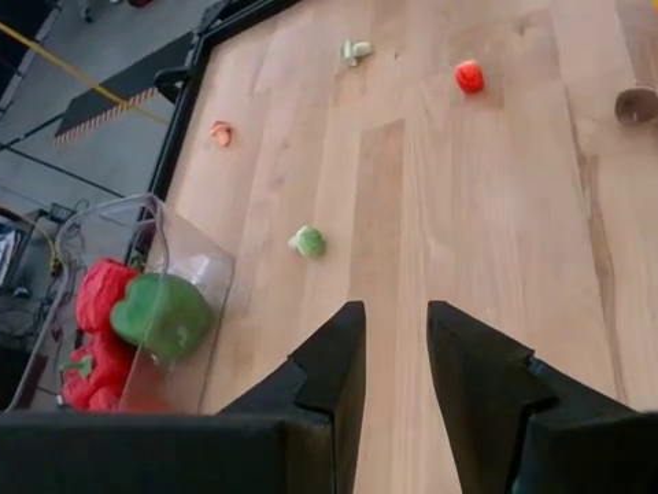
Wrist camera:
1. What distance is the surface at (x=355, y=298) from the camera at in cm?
37.1
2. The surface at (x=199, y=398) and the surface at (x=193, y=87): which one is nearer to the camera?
surface at (x=199, y=398)
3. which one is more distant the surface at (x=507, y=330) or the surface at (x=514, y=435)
surface at (x=507, y=330)
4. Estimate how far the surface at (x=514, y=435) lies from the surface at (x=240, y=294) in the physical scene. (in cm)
40.9
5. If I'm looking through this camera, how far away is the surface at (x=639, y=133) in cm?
29.7
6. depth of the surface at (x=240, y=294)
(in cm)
45.2
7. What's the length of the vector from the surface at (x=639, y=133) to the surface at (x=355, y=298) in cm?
24.1
